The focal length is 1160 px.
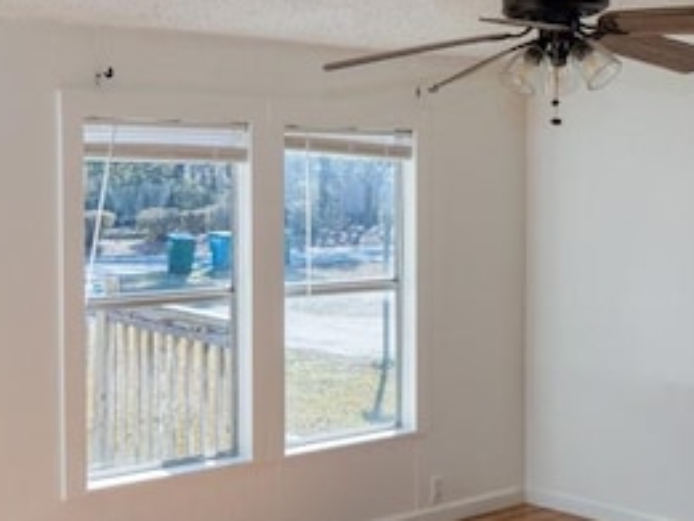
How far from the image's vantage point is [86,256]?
4.18 m

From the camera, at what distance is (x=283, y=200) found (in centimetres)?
478

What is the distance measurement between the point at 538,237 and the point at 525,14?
9.34ft

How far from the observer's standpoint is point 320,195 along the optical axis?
499 cm

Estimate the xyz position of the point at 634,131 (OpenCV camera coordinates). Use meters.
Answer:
(1.25, -0.55, 5.38)

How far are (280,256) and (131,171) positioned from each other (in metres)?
0.77

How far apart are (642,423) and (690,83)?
1491mm

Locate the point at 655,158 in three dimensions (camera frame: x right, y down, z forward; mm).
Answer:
(1324, -430, 5293)

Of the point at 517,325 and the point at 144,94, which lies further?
the point at 517,325

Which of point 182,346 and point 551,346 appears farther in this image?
point 551,346

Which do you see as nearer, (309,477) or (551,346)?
(309,477)

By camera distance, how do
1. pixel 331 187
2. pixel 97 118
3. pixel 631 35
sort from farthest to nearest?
pixel 331 187, pixel 97 118, pixel 631 35

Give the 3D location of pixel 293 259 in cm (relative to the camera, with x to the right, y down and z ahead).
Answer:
(-23, 0, 490)

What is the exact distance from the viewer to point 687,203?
5177mm

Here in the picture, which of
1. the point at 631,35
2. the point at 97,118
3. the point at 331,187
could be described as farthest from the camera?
the point at 331,187

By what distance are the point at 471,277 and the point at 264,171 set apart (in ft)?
4.43

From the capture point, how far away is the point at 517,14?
3061 mm

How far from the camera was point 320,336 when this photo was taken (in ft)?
16.6

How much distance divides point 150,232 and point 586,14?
193 centimetres

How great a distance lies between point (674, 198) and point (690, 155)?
19cm

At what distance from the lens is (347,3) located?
4068mm

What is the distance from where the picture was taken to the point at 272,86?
187 inches

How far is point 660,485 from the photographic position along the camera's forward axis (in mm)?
5302
